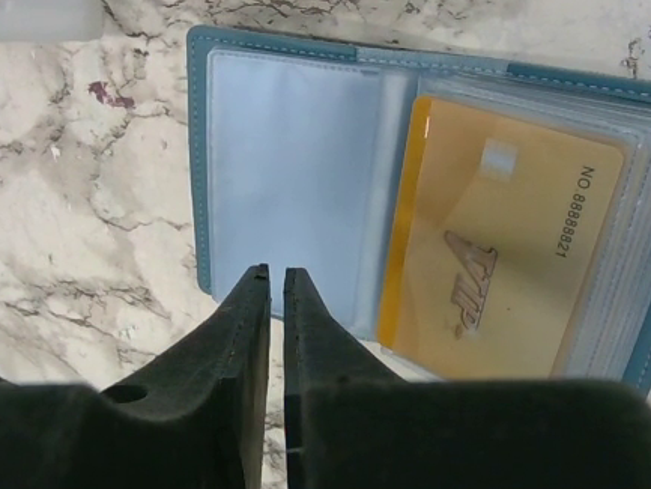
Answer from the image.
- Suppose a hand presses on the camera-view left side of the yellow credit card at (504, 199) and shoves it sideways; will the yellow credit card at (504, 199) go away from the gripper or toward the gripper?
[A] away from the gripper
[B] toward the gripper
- A
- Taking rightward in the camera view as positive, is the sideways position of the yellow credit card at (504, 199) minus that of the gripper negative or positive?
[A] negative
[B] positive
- B
